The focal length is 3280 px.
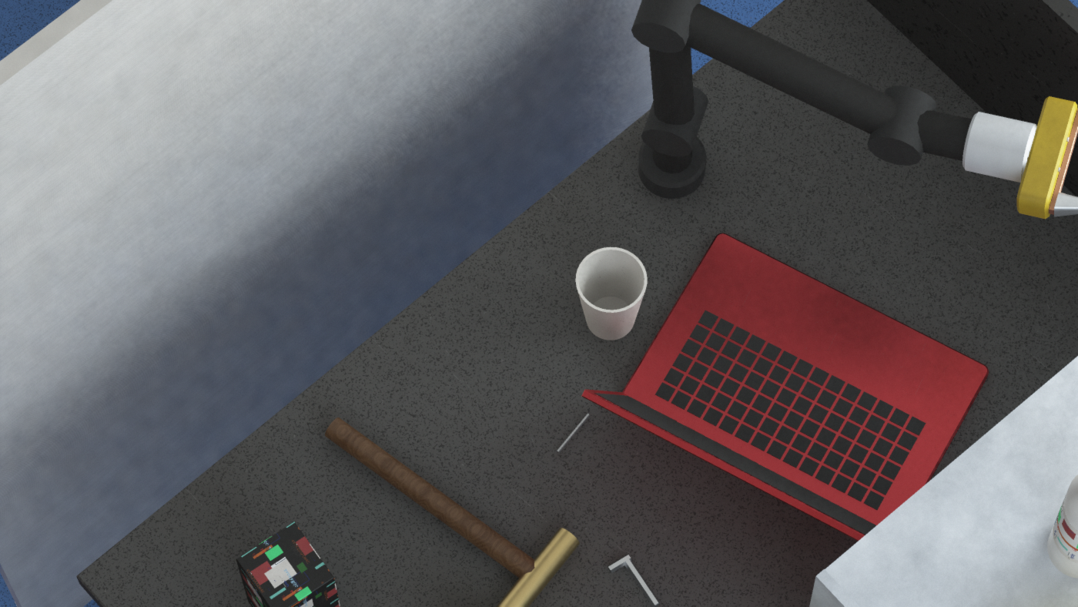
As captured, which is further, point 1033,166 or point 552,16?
point 552,16

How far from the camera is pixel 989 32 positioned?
3463mm

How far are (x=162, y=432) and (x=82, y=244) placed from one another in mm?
579

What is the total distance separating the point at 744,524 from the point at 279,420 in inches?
19.73

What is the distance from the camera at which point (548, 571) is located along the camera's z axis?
3.371m

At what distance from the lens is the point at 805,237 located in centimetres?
354.3

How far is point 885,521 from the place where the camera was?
10.194ft

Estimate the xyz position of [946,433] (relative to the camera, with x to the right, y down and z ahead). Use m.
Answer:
(0.427, 0.136, 3.439)

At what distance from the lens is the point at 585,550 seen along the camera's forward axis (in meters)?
3.405

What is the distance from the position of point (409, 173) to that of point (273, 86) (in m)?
0.467

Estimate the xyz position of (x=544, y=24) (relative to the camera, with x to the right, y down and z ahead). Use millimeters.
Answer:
(7, -328, 3856)

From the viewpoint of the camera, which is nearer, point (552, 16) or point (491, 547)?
point (491, 547)

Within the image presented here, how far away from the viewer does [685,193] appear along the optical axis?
3.554 metres

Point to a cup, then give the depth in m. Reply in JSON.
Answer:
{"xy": [610, 291], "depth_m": 3.504}

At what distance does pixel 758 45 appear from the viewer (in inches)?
128.23

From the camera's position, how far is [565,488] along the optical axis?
11.259 ft

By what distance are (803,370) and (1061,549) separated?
19.56 inches
